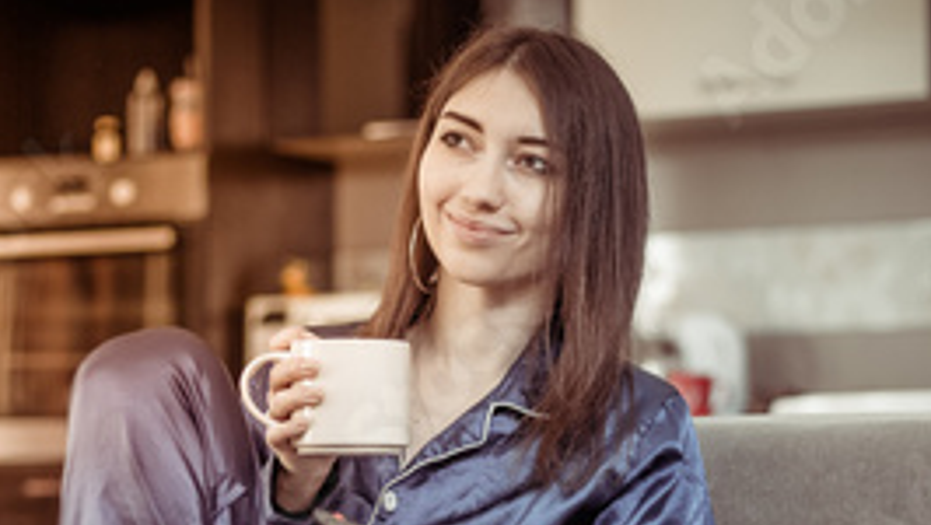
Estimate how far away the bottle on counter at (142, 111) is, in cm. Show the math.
Endpoints: (144, 66), (144, 156)
True span ~ 22.7 cm
Span in the image = 156 - 66 = 90 px
Focal length ~ 1990 px
Depth = focal length * true span / span in the image = 1990 * 22.7 / 90 = 501.9 cm
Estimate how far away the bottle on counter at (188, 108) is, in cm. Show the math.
Endpoints: (186, 65), (185, 151)
True span ~ 21.5 cm
Span in the image = sqrt((186 - 185)**2 + (151 - 65)**2) = 86 px
Depth = focal length * true span / span in the image = 1990 * 21.5 / 86 = 497.5 cm
